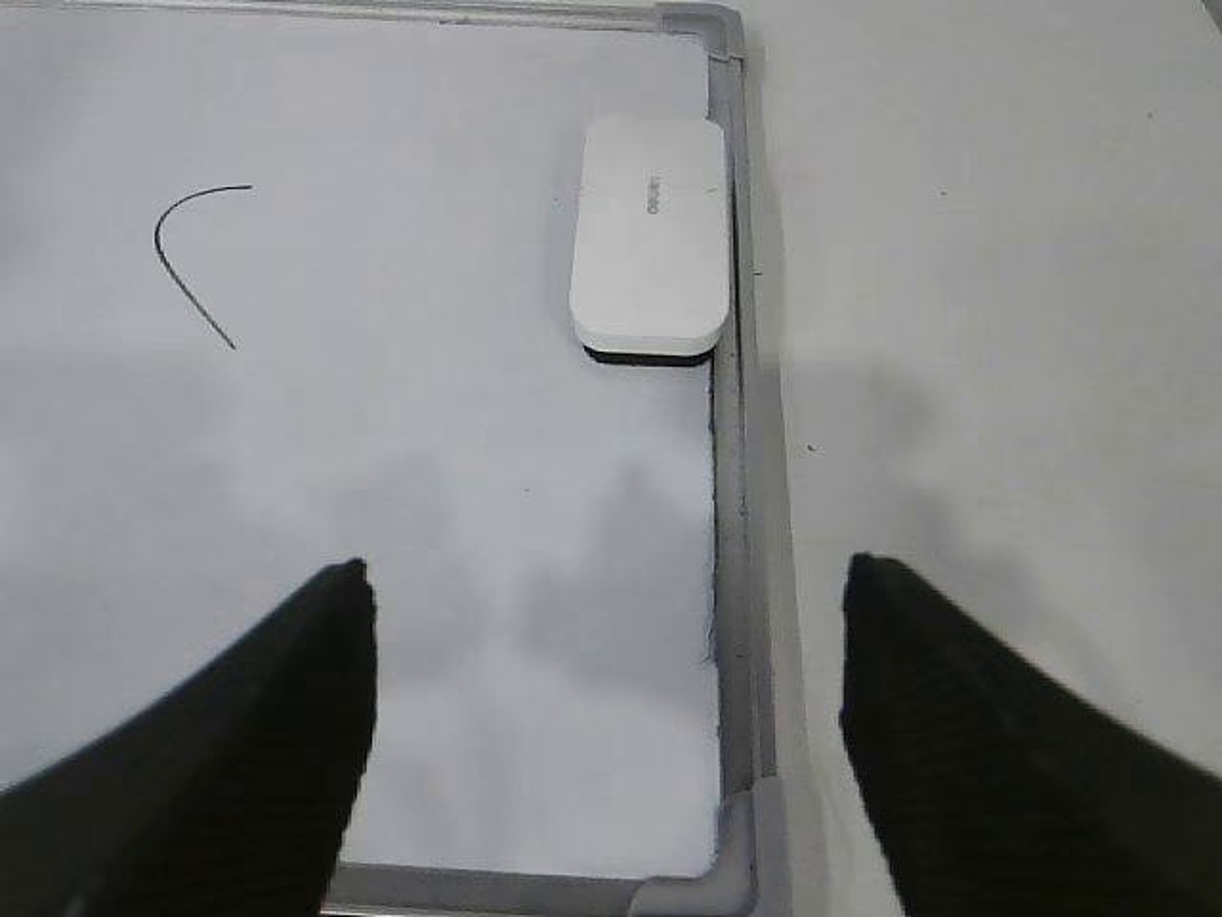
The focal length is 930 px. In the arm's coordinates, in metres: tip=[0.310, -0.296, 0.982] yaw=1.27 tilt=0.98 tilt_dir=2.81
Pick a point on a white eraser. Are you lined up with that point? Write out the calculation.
White eraser: pixel (652, 256)
Going straight down, the gripper lands at: (575, 833)
Gap right in the image ≈ 0.030 m
Gap up in the image ≈ 0.208 m
Image right, in the arm's axes = (cos(yaw), sin(yaw)) = (cos(1.27), sin(1.27)) = (0.296, 0.955)
Image up, in the arm's axes = (-sin(yaw), cos(yaw)) = (-0.955, 0.296)
Move = gap right × image right + gap up × image up = 0.030 × (0.296, 0.955) + 0.208 × (-0.955, 0.296) = (-0.190, 0.090) m
New position = tip + move = (0.310, -0.296) + (-0.190, 0.090) = (0.120, -0.206) m
Length of the move = √((-0.190)² + 0.090²) = 0.210 m
Lined up (within 0.02 m)? 0.210 ≥ 0.02, so no
